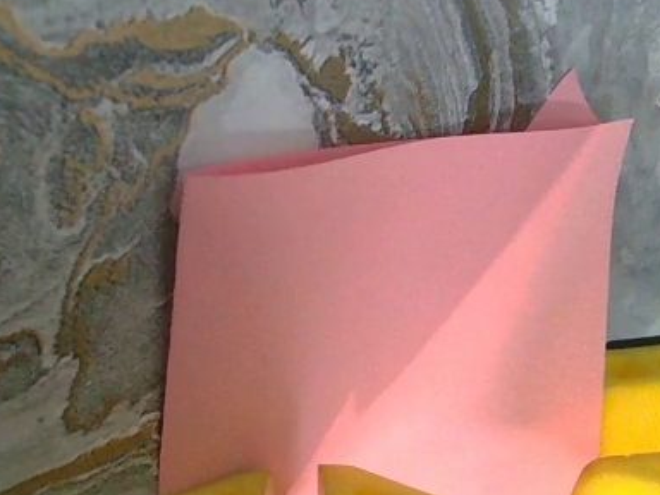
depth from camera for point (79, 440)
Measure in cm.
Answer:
roughly 6.7 centimetres
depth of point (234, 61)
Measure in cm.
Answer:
roughly 6.5 centimetres
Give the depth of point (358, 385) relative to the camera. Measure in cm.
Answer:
roughly 9.9 centimetres
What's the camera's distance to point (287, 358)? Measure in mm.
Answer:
roughly 85 millimetres
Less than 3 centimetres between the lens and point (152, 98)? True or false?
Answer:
false
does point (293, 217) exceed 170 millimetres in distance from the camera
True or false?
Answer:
false
